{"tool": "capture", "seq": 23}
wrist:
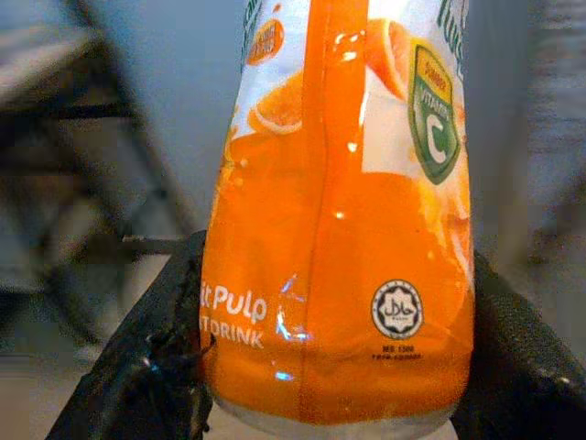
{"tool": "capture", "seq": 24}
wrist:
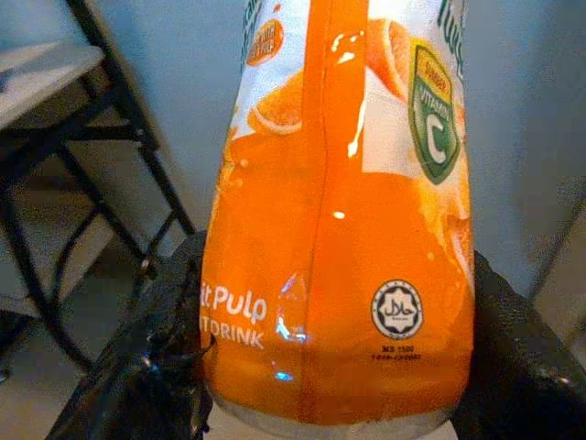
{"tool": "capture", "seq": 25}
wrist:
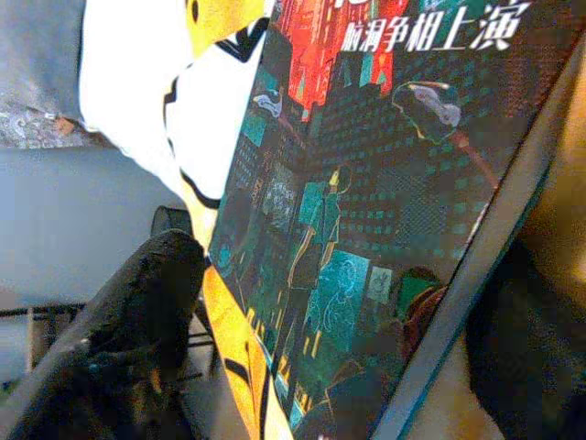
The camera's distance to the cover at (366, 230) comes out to 8.4 cm.
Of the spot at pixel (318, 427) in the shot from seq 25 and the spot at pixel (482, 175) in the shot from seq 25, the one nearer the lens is the spot at pixel (482, 175) in the shot from seq 25.
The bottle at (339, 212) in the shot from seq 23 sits 5.8 cm from the camera.
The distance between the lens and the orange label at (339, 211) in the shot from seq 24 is 5.8 cm.
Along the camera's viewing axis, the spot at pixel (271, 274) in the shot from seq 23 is 5.9 cm out.
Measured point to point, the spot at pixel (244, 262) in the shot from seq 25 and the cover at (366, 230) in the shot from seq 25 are 8.7 cm apart.
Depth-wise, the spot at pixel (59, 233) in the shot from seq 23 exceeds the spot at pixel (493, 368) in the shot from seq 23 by 76.7 cm.
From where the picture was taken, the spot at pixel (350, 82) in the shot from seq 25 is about 9.7 cm away.
